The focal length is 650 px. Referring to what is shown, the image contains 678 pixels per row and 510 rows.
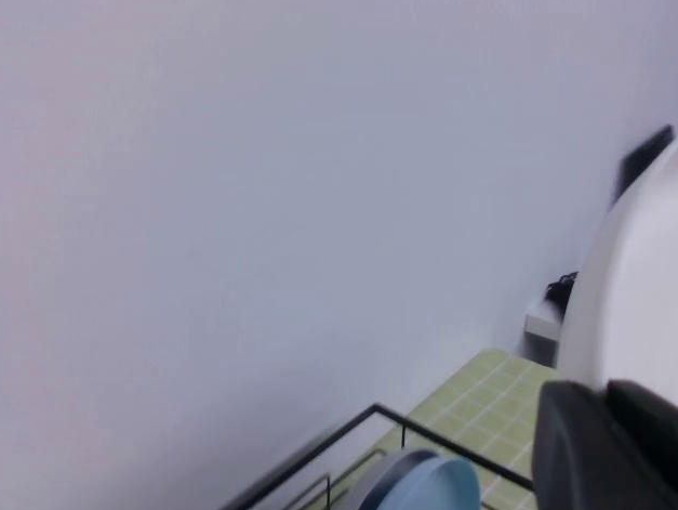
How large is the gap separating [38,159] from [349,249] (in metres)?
0.27

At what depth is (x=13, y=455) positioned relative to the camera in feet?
1.21

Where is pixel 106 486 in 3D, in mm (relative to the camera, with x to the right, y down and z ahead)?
(-152, 152, 430)

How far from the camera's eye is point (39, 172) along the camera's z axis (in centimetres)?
33.3

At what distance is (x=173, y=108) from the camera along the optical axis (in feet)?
1.23

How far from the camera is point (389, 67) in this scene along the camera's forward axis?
0.51 m

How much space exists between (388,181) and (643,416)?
0.47 meters

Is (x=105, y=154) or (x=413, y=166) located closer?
(x=105, y=154)

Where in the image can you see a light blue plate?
(421, 489)

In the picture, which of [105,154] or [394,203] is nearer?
[105,154]

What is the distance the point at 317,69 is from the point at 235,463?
310 millimetres

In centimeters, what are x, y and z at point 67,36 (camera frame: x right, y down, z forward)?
(-13.1, -10.6, 32.3)

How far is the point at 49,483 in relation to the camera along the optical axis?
1.295 feet

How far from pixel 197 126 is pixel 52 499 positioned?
244 mm

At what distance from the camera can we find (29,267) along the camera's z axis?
1.129 ft

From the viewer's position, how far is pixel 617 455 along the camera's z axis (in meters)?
0.08

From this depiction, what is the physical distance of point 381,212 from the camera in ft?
1.84

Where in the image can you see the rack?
[380, 409]
